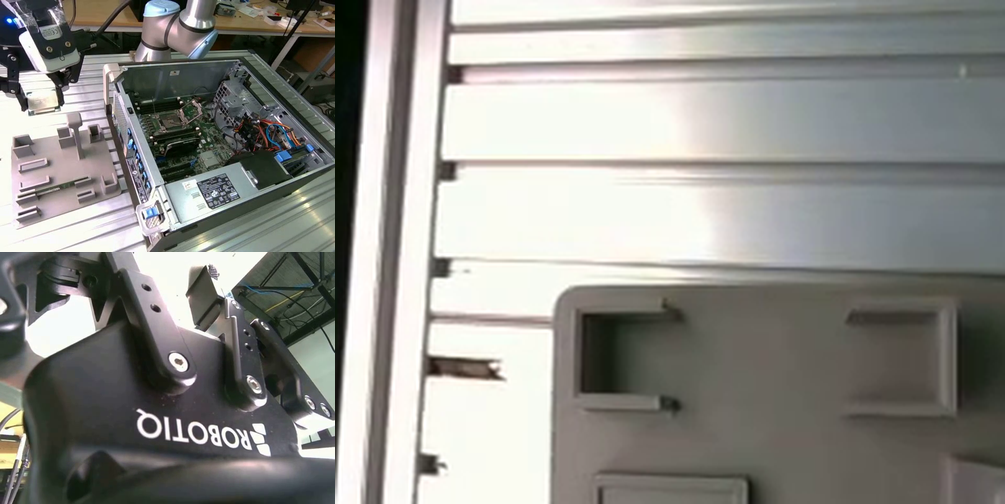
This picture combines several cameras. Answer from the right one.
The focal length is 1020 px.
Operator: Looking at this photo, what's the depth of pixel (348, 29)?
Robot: 124.9 centimeters
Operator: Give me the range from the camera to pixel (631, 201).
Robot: 37.9 centimeters
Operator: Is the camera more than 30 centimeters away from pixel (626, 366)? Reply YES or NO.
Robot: YES
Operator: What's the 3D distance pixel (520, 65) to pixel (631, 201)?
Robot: 6.8 centimeters
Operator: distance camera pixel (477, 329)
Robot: 37.8 centimeters
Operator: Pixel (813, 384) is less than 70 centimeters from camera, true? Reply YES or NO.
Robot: YES
